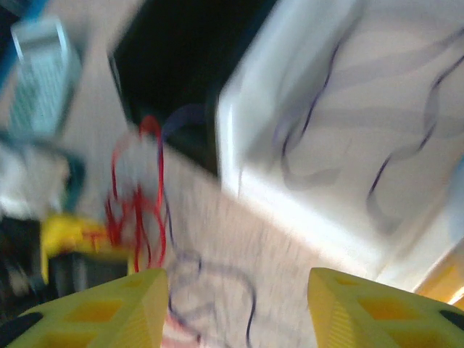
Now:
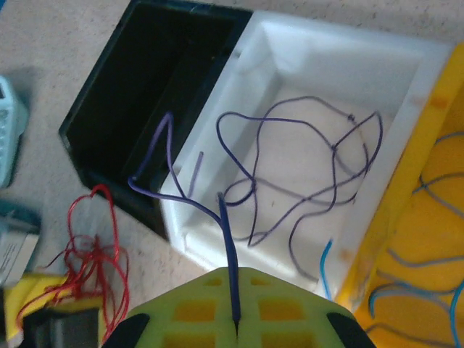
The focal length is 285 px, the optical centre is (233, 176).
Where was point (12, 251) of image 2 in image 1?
[51, 168]
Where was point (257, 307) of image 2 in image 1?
on the gripper
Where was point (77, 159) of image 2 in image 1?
[126, 90]
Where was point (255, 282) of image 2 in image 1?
on the gripper
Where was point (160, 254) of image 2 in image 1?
[206, 202]
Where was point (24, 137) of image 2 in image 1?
[76, 88]
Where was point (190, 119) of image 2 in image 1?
[259, 19]
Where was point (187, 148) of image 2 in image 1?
[254, 52]
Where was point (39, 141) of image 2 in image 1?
[90, 91]
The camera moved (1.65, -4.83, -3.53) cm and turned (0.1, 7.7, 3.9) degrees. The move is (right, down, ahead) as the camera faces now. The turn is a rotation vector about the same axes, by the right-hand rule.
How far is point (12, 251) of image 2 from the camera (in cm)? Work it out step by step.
Match in image 1: (51, 168)
Lens distortion: small
With the camera's turn undone = (51, 168) rotated by (-0.1, -7.7, -3.9) degrees = (-8, 183)
Disparity in y = 183 − 251 = -68 px
Pixels from centre = 183 − 176 = 7 px
Depth = (focal length × move down − pixels from centre × move ahead) ÷ disparity = (285 × (-4.83) − 7 × (-3.53)) ÷ (-68) = (-1376.55 − (-24.71)) ÷ (-68) = -1351.84 ÷ (-68) = 19.9 cm
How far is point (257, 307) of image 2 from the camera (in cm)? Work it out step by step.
Match in image 1: it moves with the camera, so can't triangulate
Estimated depth ≈ 6.7 cm
